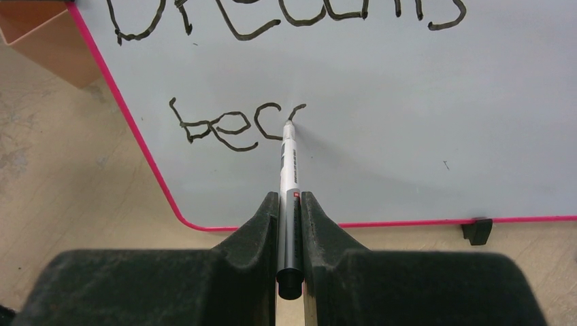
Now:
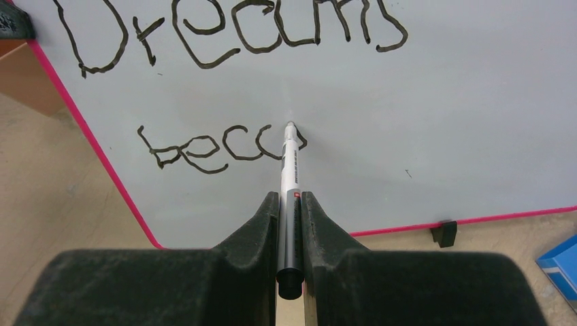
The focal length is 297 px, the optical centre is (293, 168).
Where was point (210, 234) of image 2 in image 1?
[234, 211]
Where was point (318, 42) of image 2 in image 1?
[364, 16]
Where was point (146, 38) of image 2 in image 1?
[184, 4]
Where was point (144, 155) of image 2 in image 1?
[174, 128]
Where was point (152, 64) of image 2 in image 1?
[188, 33]
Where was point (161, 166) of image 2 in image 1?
[190, 141]
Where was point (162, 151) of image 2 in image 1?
[193, 125]
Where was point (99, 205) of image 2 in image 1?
[126, 178]
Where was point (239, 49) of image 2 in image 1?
[279, 21]
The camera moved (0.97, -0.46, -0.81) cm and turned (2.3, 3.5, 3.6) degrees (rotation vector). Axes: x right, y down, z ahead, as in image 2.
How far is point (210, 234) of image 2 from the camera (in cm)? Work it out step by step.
Same point in image 1: (234, 211)
Lens distortion: small
Without the rotation = (234, 211) rotated by (-2.3, -3.5, -3.6) degrees = (218, 228)
Parallax in x = 218 - 210 = 8 px, too small to triangulate
Depth by eye ≈ 27.5 cm
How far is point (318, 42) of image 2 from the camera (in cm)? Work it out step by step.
Same point in image 1: (364, 16)
Lens distortion: small
Without the rotation = (364, 16) rotated by (-2.3, -3.5, -3.6) degrees = (335, 29)
Parallax in x = 335 - 318 = 17 px
Pixels from centre = 335 - 293 = 42 px
Depth = (focal length * move right - pixels from centre * move ahead) / parallax = (297 * 0.97 - 42 * (-0.81)) / 17 = (288.09 - (-34.02)) / 17 = 322.11 / 17 = 18.9 cm
